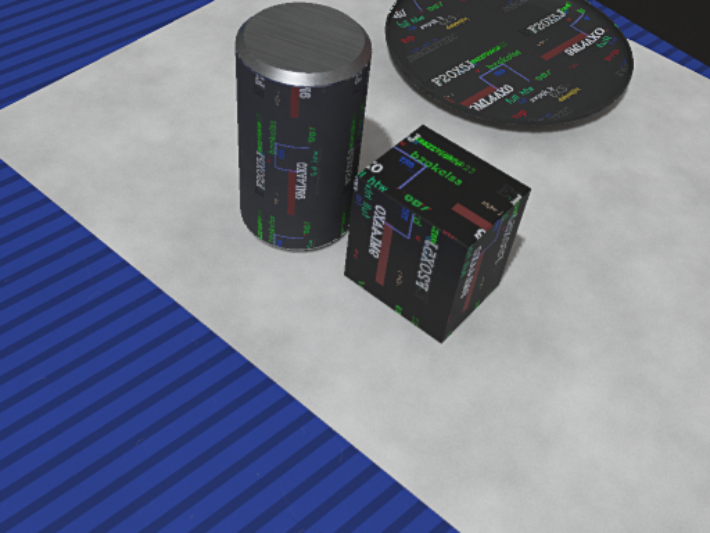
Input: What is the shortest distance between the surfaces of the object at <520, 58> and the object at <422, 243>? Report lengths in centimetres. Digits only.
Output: 10
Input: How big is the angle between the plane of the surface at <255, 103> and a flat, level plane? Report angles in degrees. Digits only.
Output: 90
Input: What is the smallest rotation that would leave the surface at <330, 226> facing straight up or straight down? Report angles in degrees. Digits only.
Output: 90
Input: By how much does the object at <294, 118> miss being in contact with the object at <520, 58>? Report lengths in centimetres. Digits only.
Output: 10
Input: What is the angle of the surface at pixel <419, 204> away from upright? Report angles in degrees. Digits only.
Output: 89
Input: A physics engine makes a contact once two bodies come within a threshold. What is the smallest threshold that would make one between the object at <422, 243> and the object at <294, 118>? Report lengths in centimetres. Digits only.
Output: 2
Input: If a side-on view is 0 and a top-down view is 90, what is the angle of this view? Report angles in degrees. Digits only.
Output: 49
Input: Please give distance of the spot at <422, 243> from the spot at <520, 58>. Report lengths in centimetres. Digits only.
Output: 26
